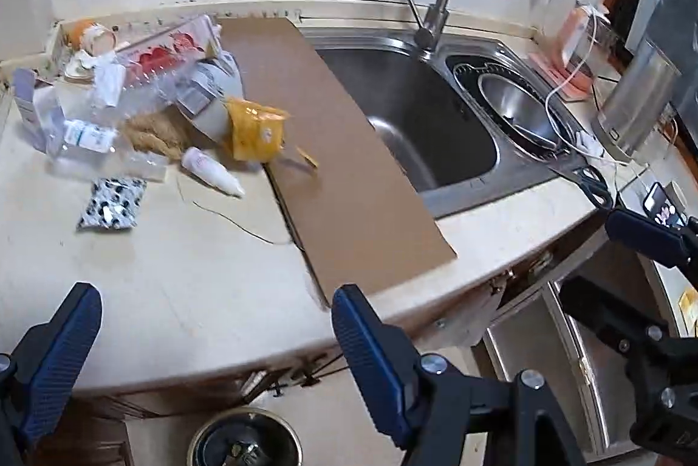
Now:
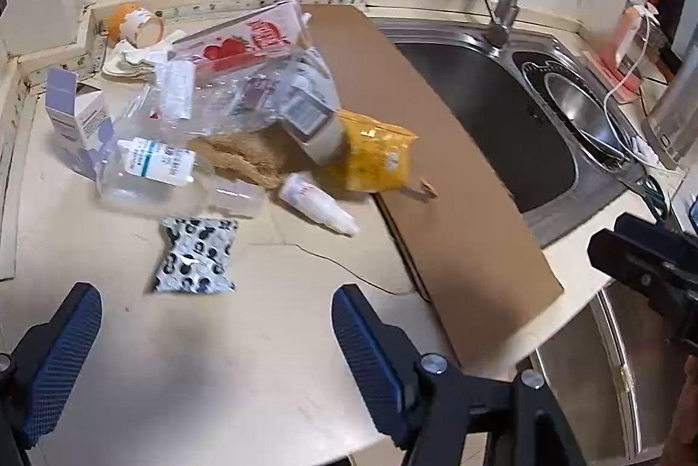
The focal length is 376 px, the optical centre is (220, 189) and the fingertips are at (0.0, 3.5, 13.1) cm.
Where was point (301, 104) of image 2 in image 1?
[193, 93]
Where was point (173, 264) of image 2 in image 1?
[93, 207]
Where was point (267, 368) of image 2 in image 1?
[160, 291]
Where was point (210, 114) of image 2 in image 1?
[133, 103]
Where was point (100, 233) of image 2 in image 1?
[48, 191]
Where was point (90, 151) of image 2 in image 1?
[44, 130]
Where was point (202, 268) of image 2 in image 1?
[115, 211]
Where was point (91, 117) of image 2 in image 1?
[45, 104]
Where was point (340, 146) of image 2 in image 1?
[227, 125]
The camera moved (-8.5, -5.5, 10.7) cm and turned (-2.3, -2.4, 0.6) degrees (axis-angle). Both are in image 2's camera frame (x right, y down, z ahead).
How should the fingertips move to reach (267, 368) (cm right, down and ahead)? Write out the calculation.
In image 1: (160, 291)
Lens distortion: too large to triangulate
Depth ≈ 27.7 cm
Right of the camera ≈ 3.8 cm
Down from the camera ≈ 14.4 cm
Offset = (right, down, depth) - fingertips = (3.8, 14.4, 27.7) - (0.0, 3.5, 13.1) = (3.8, 10.9, 14.6) cm
Would closing now pinch that exact spot? no
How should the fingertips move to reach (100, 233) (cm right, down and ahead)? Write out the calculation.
In image 1: (48, 191)
Lens distortion: small
With the camera's turn undone = (48, 191) rotated by (2.3, 2.4, -0.6) degrees = (67, 178)
Shift in y = 178 - 233 = -55 px
Pixels from centre = 178 - 189 = -11 px
Depth = (focal length × move down - pixels from centre × move ahead) / shift = (376 × (-5.5) - (-11) × 10.7) / (-55) = (-2068 - (-117.7)) / (-55) = -1950.3 / (-55) = 35.5 cm
Right of the camera ≈ -11.8 cm
Down from the camera ≈ 4.3 cm
Offset = (right, down, depth) - fingertips = (-11.8, 4.3, 35.5) - (0.0, 3.5, 13.1) = (-11.8, 0.8, 22.4) cm
Would closing now pinch that exact spot? no
